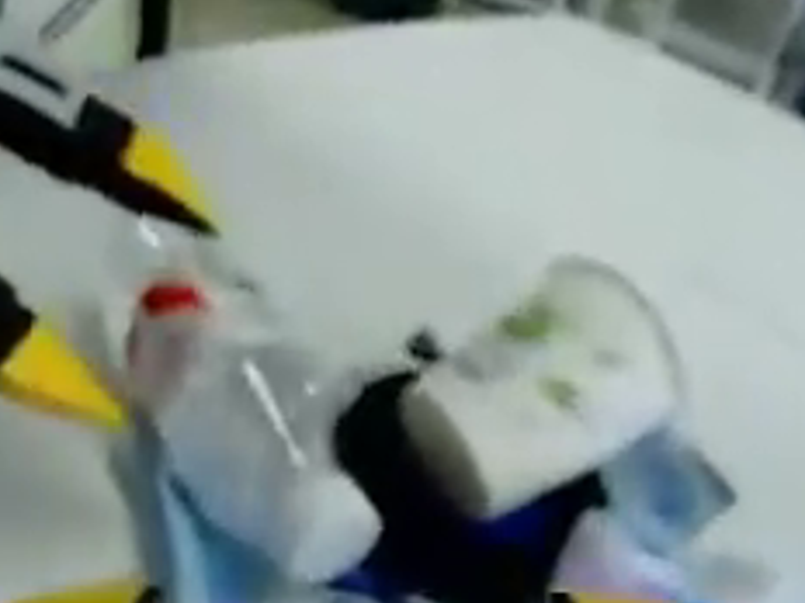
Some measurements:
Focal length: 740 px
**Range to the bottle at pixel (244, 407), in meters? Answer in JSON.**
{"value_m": 0.223}

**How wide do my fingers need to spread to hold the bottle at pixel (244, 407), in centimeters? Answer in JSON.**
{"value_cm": 6.1}

